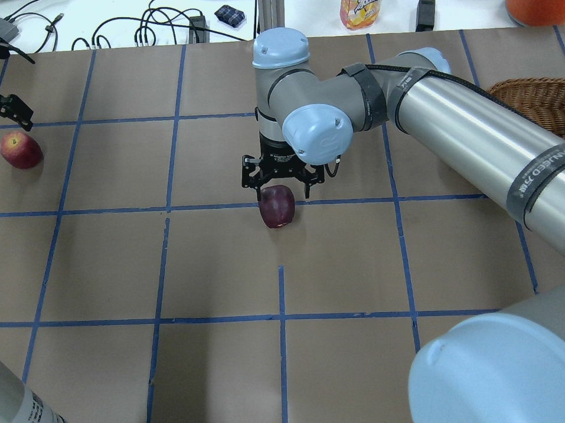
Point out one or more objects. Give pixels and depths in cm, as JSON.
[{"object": "wicker basket", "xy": [562, 103], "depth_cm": 91.7}, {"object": "black cable bundle", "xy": [152, 13], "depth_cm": 120.2}, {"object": "black power adapter", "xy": [425, 7], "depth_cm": 117.3}, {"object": "dark blue checkered pouch", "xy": [227, 15], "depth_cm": 121.8}, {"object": "orange bucket with lid", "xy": [535, 12], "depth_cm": 110.1}]
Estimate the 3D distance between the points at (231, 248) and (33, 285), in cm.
40.7
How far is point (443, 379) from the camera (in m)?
0.223
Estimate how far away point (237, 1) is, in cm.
125.9
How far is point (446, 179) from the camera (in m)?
0.884
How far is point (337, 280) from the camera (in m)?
0.807
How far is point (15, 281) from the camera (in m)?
0.845
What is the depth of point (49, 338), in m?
0.795
